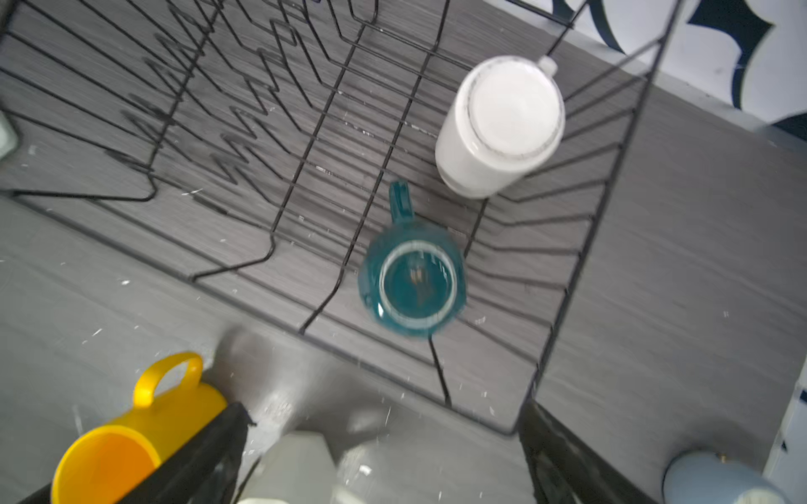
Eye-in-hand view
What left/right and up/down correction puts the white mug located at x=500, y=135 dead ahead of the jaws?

86 millimeters right and 68 millimeters up.

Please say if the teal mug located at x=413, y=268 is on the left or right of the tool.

Right.

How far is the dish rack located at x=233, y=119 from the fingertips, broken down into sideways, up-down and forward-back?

163 millimeters left, 72 millimeters up and 282 millimeters forward.

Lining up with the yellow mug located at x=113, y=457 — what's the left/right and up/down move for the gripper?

229 millimeters left and 165 millimeters down.

